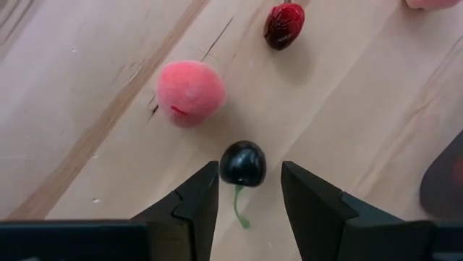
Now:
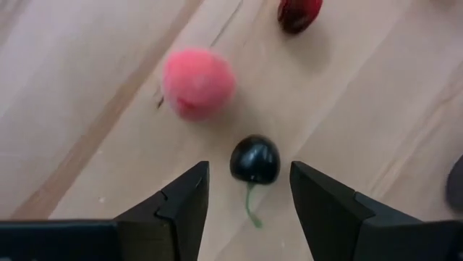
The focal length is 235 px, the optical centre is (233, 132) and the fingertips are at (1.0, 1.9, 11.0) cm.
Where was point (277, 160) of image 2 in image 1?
[263, 164]
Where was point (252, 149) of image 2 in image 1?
[240, 154]
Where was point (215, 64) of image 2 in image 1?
[206, 76]
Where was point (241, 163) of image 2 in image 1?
[230, 167]
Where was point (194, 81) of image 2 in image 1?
[187, 91]
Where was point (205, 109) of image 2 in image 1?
[197, 117]
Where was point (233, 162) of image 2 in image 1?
[222, 165]
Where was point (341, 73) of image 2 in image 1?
[322, 85]
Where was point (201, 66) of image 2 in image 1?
[193, 78]
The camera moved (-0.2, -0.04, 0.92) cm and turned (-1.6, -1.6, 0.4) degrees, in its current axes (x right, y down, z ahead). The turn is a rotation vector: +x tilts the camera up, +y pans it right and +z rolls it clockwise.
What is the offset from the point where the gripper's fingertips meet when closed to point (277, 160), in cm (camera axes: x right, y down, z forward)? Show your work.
Match in image 1: (263, 164)
Lens distortion: small
Corrected for the turn = (263, 164) rotated by (1.6, 1.6, -0.4) degrees = (270, 157)
Parallax in x = 270 − 277 = -7 px, too small to triangulate
Estimated depth ≈ 11.6 cm
Right of the camera = (x − centre x) × depth ÷ focal length = (277 − 233) × 11.6 ÷ 235 = 2.2 cm
Down from the camera = (y − centre y) × depth ÷ focal length = (160 − 132) × 11.6 ÷ 235 = 1.4 cm
Offset = (right, down, depth) − fingertips = (2.2, 1.4, 11.6) − (1.0, 1.9, 11.0) = (1.2, -0.5, 0.6) cm
Between the fingers? maybe
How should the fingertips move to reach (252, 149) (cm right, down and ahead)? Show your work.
Match in image 1: (240, 154)
Lens distortion: small
Corrected for the turn = (240, 154) rotated by (1.6, 1.6, -0.4) degrees = (247, 147)
Parallax in x = 247 − 252 = -5 px, too small to triangulate
Estimated depth ≈ 11.2 cm
Right of the camera = (x − centre x) × depth ÷ focal length = (252 − 233) × 11.2 ÷ 235 = 0.9 cm
Down from the camera = (y − centre y) × depth ÷ focal length = (149 − 132) × 11.2 ÷ 235 = 0.8 cm
Offset = (right, down, depth) − fingertips = (0.9, 0.8, 11.2) − (1.0, 1.9, 11.0) = (-0.1, -1.1, 0.2) cm
Between the fingers? maybe
